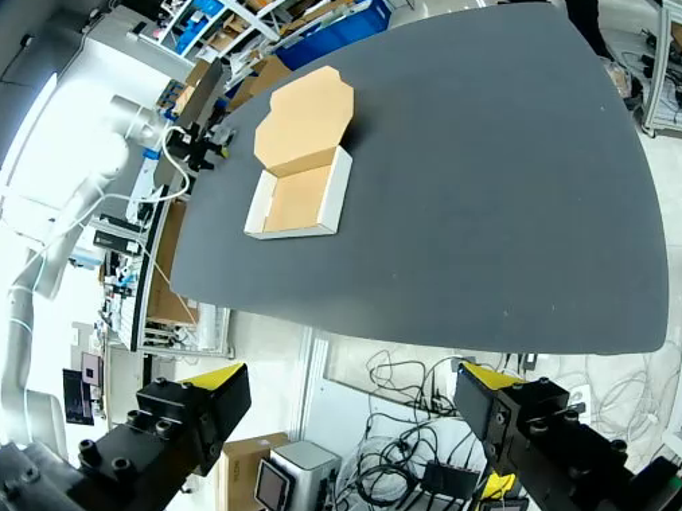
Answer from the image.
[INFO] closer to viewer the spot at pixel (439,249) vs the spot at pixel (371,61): spot at pixel (439,249)
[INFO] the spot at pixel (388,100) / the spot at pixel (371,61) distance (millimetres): 172
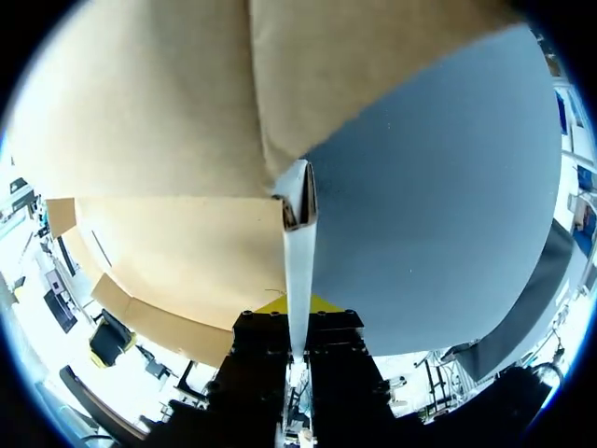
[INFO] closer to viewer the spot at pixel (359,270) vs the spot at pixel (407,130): spot at pixel (407,130)
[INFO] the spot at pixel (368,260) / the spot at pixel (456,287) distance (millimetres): 135
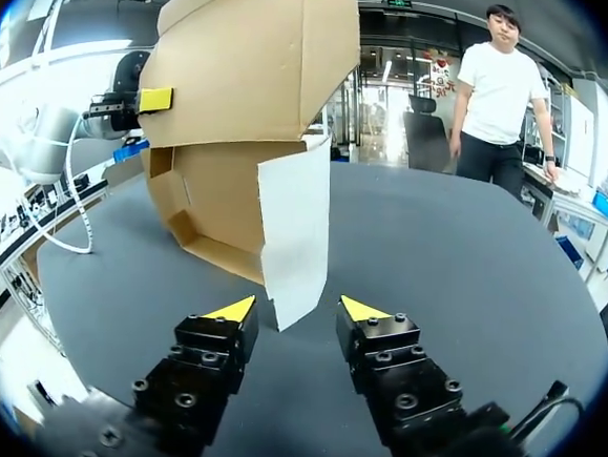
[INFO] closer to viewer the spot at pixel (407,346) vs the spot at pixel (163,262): spot at pixel (407,346)
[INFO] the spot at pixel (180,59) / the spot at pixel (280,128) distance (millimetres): 140
